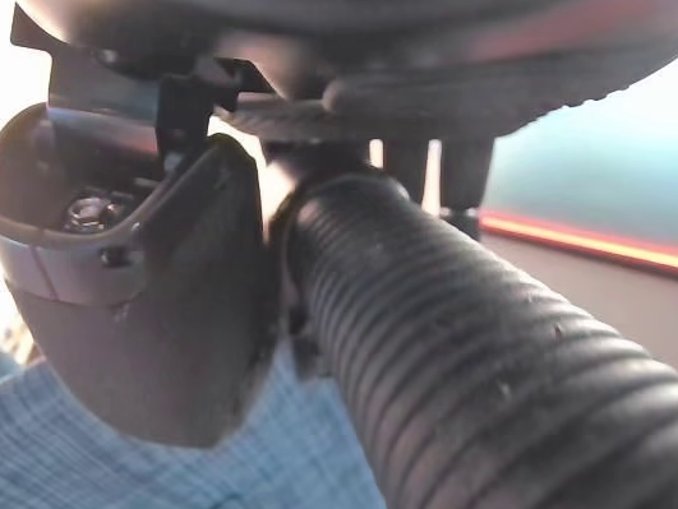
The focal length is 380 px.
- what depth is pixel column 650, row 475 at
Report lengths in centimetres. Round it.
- Somewhere near 4 cm.
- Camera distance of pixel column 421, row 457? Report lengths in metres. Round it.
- The depth is 0.05 m.
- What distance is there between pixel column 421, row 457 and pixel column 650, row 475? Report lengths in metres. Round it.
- I get 0.02 m.
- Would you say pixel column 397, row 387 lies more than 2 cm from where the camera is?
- Yes
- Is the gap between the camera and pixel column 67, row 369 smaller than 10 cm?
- Yes
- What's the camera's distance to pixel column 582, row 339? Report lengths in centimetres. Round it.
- 5 cm from the camera.
